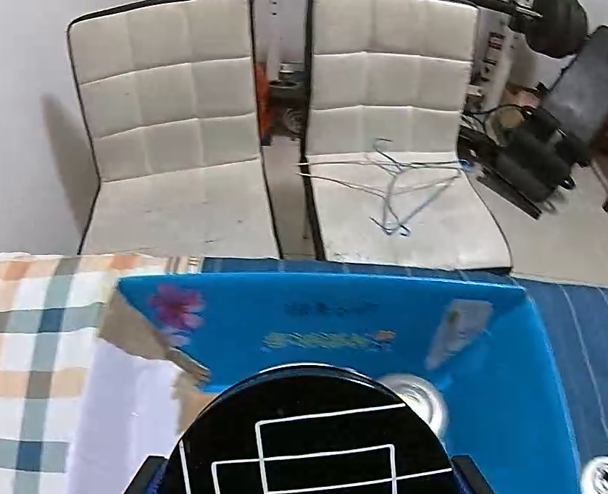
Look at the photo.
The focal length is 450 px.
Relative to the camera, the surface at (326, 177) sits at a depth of 1076 millimetres.
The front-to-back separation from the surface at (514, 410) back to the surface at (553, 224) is 1381 millimetres.
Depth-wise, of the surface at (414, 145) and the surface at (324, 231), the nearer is the surface at (324, 231).
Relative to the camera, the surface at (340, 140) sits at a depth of 1093 millimetres.
